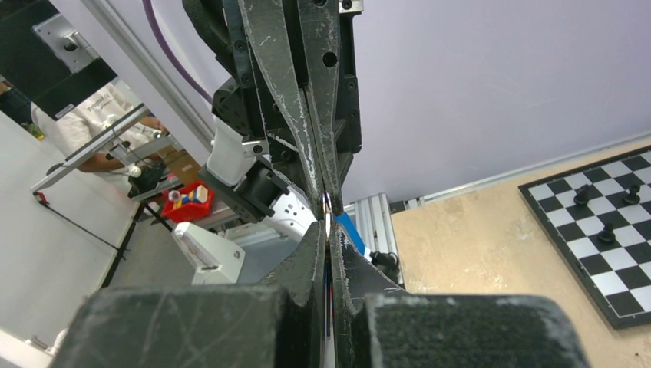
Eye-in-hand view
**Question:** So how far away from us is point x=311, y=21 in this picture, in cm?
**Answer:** 17.1 centimetres

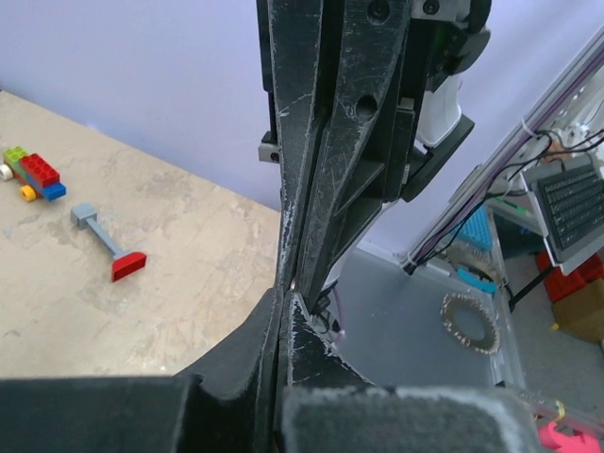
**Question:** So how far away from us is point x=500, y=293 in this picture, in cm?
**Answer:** 106.2 centimetres

